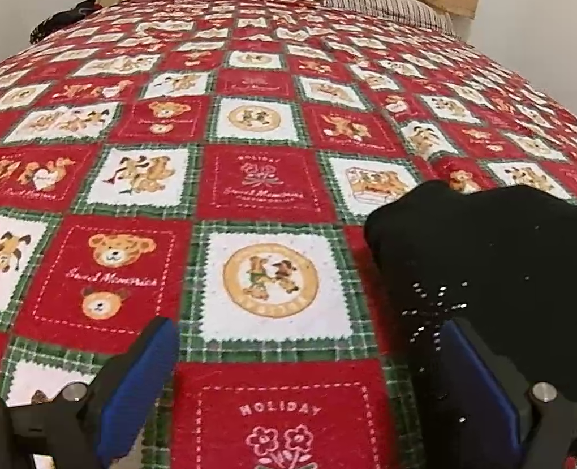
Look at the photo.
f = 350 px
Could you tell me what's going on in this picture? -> A gripper with blue-padded fingers is held over a bed covered in a red, white and green holiday bedspread, with a black sparkly cloth lying on the right.
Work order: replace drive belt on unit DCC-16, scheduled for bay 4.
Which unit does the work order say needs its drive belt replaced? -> The work order says the drive belt is to be replaced on unit DCC-16.
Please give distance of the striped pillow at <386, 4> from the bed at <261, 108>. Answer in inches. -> approx. 52.6 inches
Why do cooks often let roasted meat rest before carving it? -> Resting helps the meat hold on to its juices when it is cut.
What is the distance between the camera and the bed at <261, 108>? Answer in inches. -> approx. 12.7 inches
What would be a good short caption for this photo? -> Black cloth on a festive teddy bear bedspread
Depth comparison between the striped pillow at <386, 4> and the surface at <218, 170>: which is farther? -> the striped pillow at <386, 4>
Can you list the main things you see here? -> Bed, patchwork-print bedspread, black cloth, striped pillow, gripper fingers
